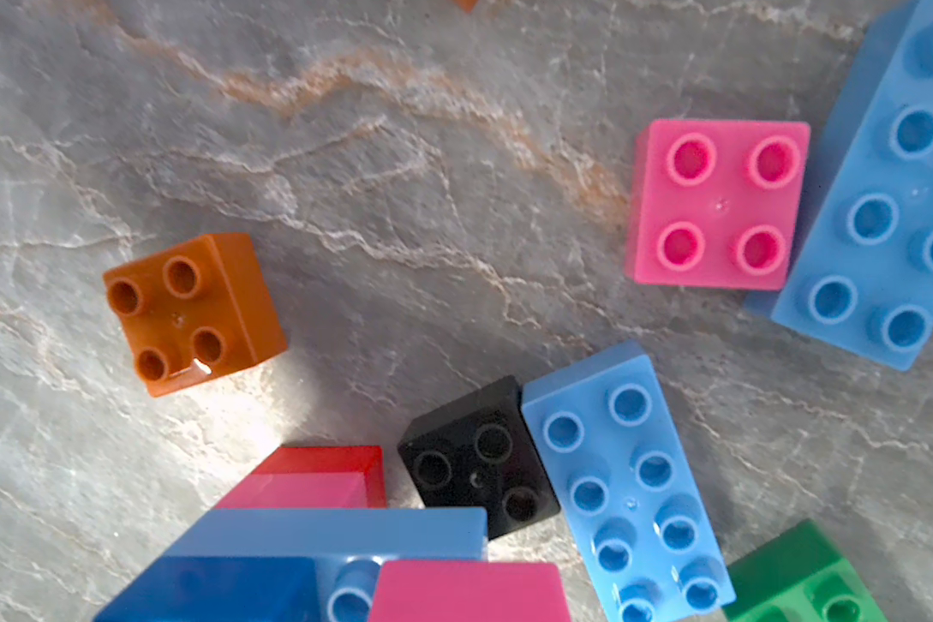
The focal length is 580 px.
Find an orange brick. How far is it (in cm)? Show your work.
Pixel: (188, 298)
Opposite edges: (126, 338), (266, 287)
Size in the image = sqrt((266 - 126)^2 + (338 - 287)^2) = 149 px
Physical size: about 3.6 cm
Distance from the camera = focal length * physical size / size in the image = 580 * 3.6 / 149 = 14.0 cm
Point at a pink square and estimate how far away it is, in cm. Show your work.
Pixel: (720, 173)
Opposite edges: (632, 198), (797, 207)
Size in the image = sqrt((797 - 632)^2 + (207 - 198)^2) = 165 px
Physical size: about 3.3 cm
Distance from the camera = focal length * physical size / size in the image = 580 * 3.3 / 165 = 11.6 cm
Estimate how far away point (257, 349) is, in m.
0.144
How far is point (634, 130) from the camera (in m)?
0.137
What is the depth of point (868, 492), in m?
0.151
